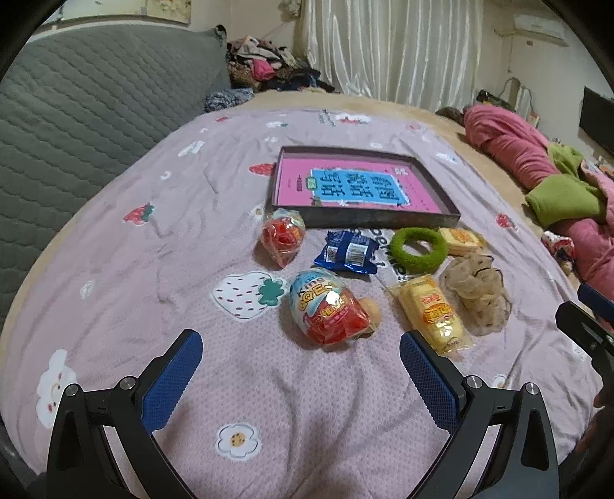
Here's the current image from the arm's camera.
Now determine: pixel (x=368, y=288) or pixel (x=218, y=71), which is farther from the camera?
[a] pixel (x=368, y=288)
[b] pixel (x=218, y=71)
[b] pixel (x=218, y=71)
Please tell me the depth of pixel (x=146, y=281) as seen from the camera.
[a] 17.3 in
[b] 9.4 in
[b] 9.4 in
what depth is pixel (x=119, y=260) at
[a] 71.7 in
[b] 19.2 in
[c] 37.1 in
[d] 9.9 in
[d] 9.9 in
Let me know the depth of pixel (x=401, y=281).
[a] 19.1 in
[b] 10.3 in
[b] 10.3 in
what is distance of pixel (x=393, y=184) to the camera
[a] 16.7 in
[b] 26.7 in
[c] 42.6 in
[a] 16.7 in
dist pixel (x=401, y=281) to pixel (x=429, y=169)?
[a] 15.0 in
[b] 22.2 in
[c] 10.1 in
[a] 15.0 in
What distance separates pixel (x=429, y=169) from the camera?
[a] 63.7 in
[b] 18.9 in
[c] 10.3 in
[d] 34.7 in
[b] 18.9 in
